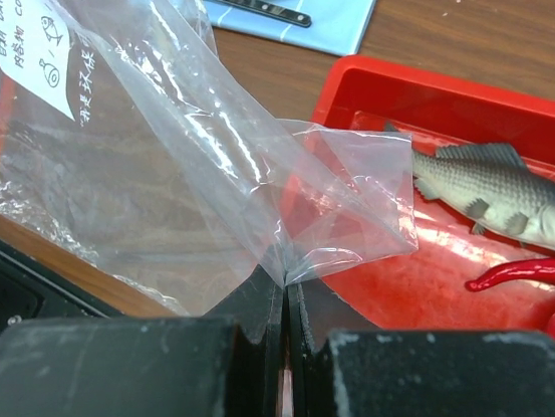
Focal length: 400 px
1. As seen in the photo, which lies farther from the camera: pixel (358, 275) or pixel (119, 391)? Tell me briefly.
Comparing pixel (358, 275) with pixel (119, 391), the object at greater depth is pixel (358, 275).
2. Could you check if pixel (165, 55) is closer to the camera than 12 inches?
Yep.
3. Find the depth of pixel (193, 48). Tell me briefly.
Pixel (193, 48) lies at roughly 6.2 inches from the camera.
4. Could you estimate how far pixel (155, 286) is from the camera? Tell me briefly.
The depth of pixel (155, 286) is 9.0 inches.
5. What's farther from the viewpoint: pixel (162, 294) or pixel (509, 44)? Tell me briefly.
Seen from the camera, of pixel (162, 294) and pixel (509, 44) the further one is pixel (509, 44).
